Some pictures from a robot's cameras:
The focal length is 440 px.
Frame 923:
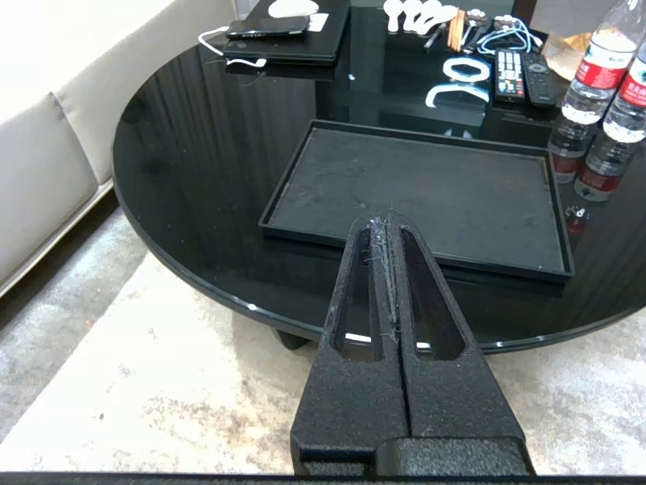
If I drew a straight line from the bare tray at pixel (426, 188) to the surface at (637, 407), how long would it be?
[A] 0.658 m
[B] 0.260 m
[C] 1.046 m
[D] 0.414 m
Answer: A
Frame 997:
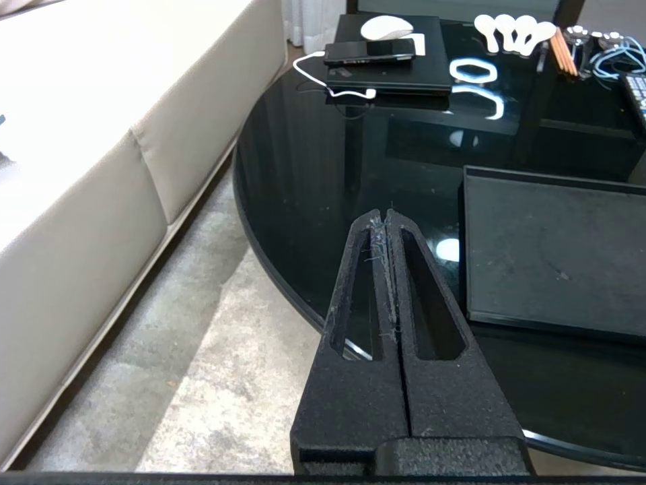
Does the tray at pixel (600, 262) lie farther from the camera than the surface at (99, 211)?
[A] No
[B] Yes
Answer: A
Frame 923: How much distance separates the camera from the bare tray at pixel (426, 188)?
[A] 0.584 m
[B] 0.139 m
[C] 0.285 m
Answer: A
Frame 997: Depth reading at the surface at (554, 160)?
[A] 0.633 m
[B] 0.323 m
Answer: A
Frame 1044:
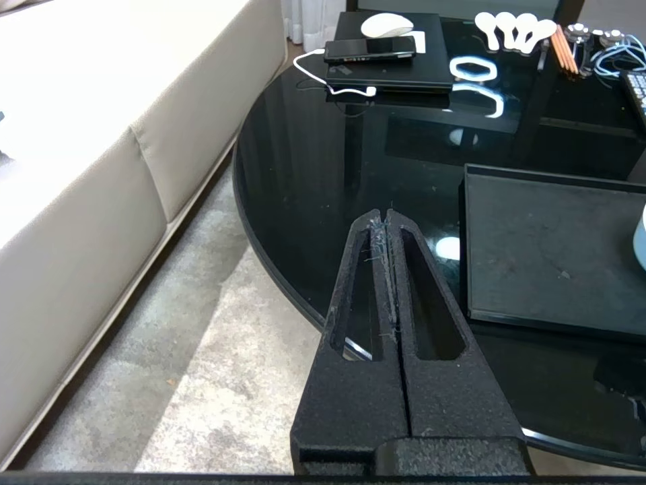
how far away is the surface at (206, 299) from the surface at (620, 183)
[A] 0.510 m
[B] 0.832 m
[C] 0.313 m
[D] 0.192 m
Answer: B
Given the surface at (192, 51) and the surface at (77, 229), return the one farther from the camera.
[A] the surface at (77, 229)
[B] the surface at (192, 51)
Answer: B
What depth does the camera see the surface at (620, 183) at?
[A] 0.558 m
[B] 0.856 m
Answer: A
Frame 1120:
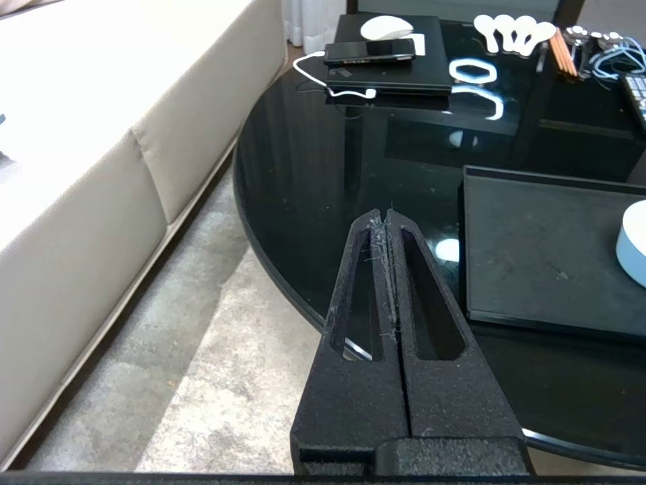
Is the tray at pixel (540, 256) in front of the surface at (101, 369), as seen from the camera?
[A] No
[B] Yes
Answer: B
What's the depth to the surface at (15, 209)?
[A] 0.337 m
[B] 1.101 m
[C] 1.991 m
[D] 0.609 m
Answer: D
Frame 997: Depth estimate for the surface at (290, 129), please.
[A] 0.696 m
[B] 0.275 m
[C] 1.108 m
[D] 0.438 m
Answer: A
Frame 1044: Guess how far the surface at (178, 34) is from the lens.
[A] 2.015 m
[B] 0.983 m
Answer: B
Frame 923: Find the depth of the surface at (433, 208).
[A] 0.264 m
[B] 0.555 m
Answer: B
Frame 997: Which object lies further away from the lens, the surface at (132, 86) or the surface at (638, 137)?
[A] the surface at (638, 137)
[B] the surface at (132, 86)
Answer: B
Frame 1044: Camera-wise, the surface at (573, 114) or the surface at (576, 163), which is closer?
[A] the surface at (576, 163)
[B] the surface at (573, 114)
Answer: A
